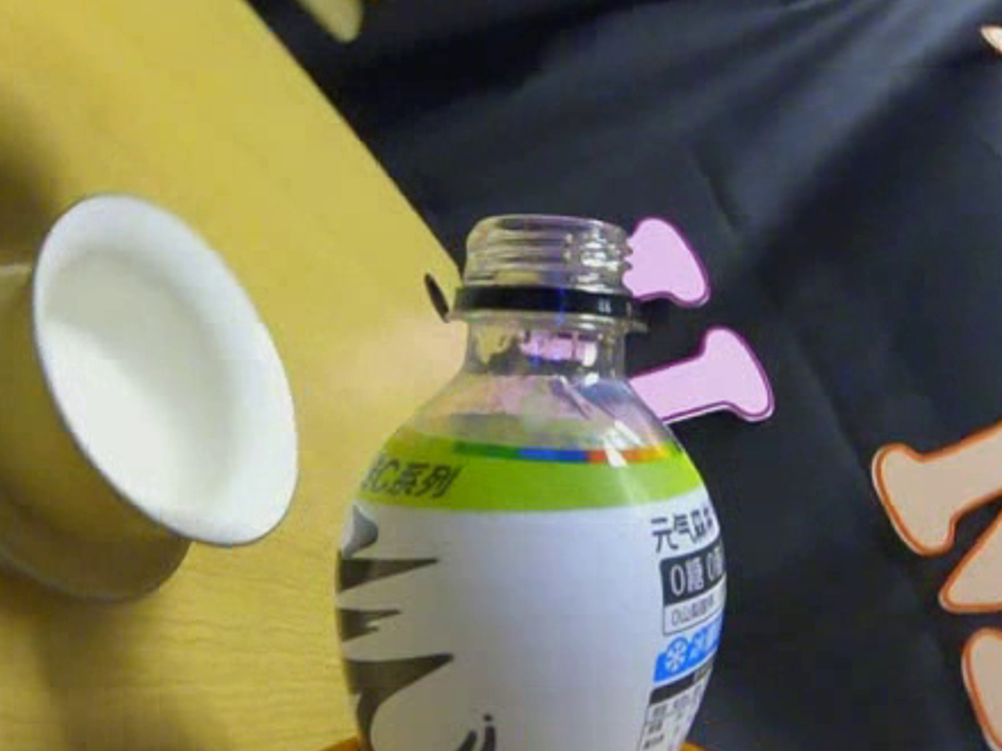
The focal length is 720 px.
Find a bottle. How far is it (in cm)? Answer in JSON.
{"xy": [529, 547], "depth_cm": 8.1}
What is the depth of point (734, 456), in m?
0.69
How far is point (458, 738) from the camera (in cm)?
8.3
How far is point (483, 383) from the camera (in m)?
0.10
